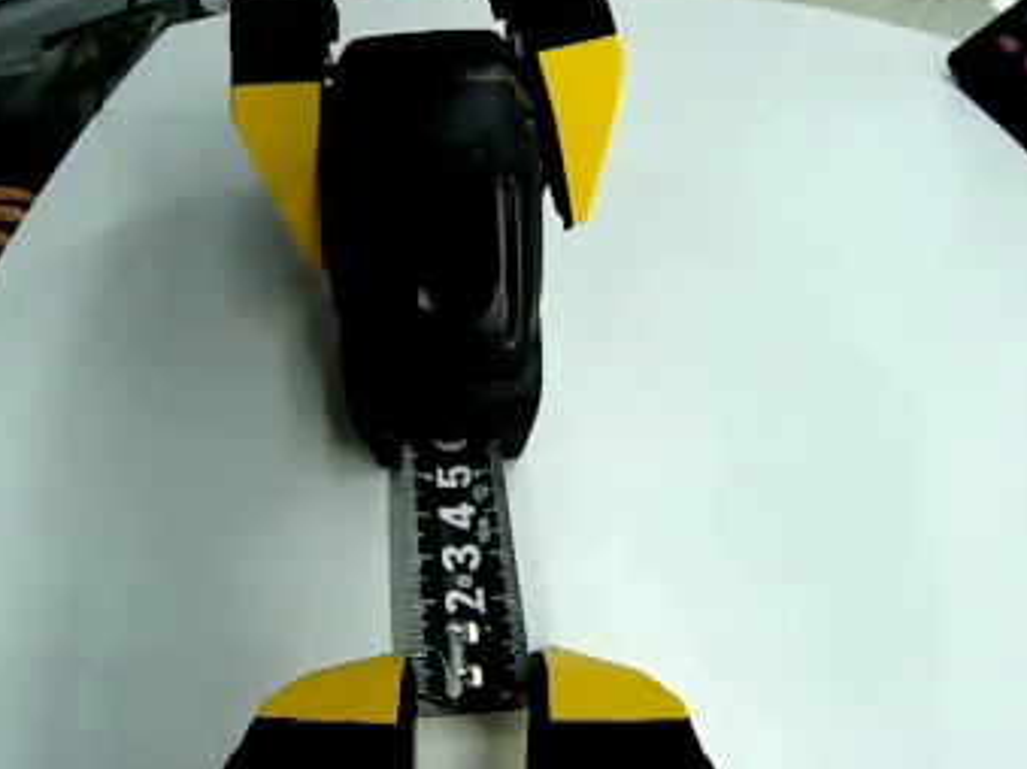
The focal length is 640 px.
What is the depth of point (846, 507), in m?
0.14
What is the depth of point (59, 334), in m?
0.20
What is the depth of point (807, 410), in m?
0.16
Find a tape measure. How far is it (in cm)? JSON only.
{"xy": [455, 573], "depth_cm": 12.9}
